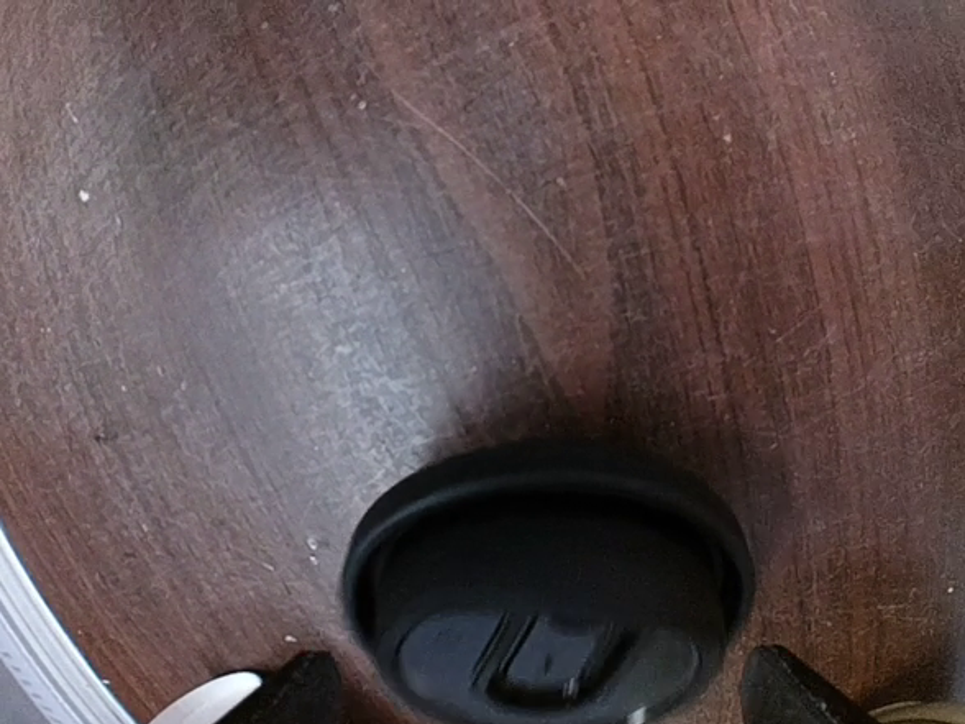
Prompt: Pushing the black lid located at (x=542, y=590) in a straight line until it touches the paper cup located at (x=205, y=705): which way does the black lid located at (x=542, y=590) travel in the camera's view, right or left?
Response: left

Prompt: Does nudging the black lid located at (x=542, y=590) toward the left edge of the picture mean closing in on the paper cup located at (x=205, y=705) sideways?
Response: yes

